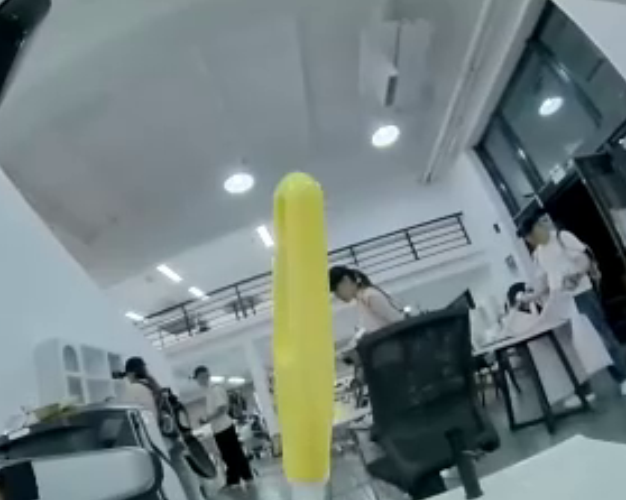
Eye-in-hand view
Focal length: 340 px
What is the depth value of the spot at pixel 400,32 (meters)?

4.26

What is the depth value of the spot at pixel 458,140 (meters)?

5.71

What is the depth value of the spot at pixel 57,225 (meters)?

5.18

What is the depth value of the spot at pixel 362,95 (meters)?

5.23

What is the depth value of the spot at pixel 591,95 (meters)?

3.31

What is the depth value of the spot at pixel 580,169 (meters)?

3.37

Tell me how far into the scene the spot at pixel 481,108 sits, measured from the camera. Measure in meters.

4.92

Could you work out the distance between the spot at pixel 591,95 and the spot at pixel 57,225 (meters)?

7.69

